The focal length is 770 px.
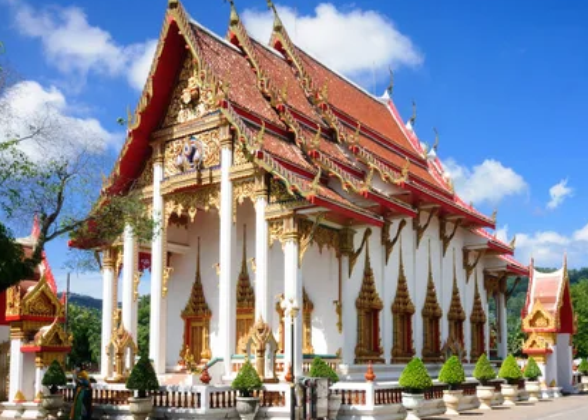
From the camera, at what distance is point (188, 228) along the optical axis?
2196 centimetres

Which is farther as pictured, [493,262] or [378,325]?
[493,262]

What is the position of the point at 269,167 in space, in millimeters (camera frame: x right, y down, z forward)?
(-527, -934, 16882)

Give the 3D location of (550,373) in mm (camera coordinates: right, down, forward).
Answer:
(8574, 5477, 25313)

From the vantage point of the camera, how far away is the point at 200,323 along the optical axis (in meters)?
21.0

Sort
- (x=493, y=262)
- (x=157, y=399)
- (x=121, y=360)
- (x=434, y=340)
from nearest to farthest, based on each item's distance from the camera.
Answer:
1. (x=157, y=399)
2. (x=121, y=360)
3. (x=434, y=340)
4. (x=493, y=262)

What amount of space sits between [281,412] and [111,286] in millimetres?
7941

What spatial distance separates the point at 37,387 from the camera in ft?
59.3

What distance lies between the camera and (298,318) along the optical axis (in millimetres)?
16602

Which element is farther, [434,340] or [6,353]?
[434,340]

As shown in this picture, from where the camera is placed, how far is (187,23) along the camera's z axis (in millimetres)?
18642

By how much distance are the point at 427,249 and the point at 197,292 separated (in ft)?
25.0

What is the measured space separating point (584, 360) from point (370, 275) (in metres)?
15.0

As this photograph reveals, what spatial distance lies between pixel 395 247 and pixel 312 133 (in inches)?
163

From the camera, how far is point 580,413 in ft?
58.3

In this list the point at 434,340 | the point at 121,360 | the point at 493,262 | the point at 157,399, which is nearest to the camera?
the point at 157,399

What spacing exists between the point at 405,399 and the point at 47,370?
25.6ft

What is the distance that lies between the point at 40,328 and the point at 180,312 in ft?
14.0

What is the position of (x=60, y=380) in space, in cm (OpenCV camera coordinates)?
(-505, 370, 1674)

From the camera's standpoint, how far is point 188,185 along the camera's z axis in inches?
748

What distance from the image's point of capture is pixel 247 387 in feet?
47.4

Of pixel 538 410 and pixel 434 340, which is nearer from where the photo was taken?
pixel 538 410

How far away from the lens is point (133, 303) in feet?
63.2
